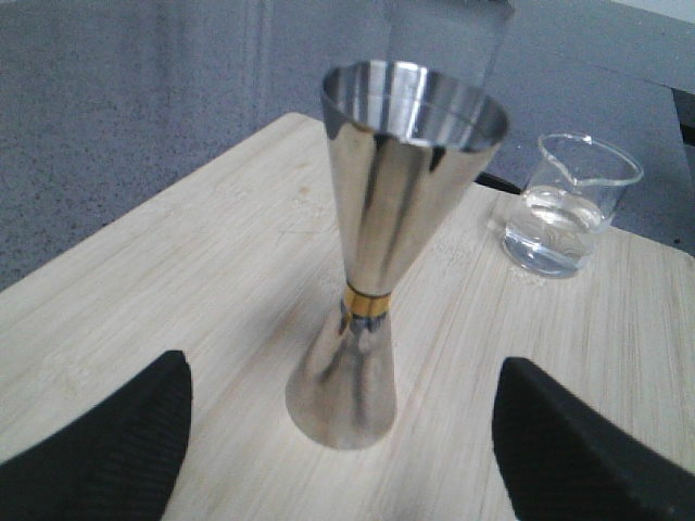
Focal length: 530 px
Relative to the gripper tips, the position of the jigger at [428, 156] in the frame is higher.
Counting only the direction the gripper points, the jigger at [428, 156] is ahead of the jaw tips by 15 millimetres.
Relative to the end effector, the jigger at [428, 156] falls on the right.
